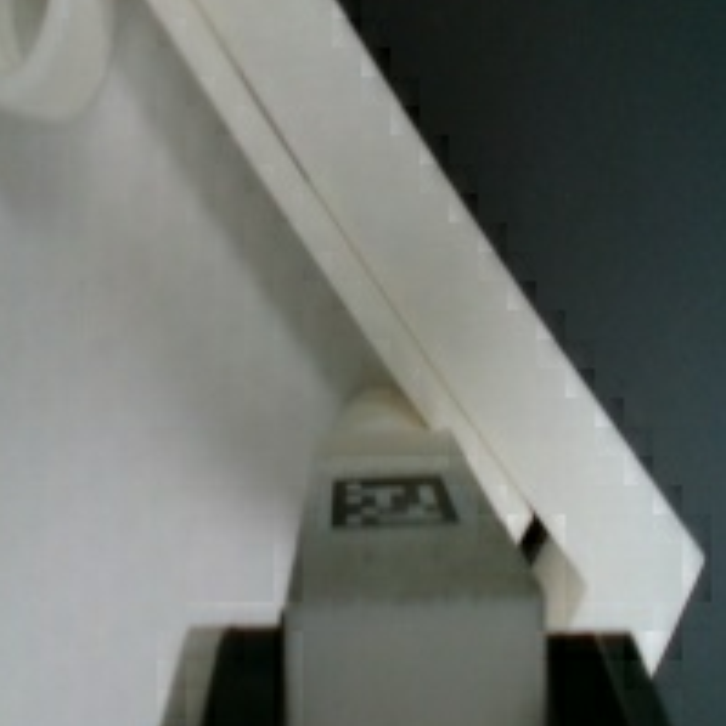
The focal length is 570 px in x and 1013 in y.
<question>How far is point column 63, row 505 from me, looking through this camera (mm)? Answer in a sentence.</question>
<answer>The z-distance from the camera to point column 63, row 505 is 168 millimeters.</answer>
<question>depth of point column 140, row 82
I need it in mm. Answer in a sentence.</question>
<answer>The photo places point column 140, row 82 at a depth of 159 millimeters.</answer>
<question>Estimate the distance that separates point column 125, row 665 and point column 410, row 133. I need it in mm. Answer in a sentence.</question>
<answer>distance from point column 125, row 665 to point column 410, row 133 is roughly 119 millimeters</answer>
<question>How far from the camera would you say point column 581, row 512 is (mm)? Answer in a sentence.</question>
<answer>From the viewpoint of this photo, point column 581, row 512 is 135 millimeters away.</answer>
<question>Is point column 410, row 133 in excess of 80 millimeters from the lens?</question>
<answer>Yes.</answer>
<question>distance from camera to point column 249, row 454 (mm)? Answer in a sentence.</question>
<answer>The estimated depth of point column 249, row 454 from the camera is 165 millimeters.</answer>
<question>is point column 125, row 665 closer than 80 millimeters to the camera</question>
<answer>No.</answer>
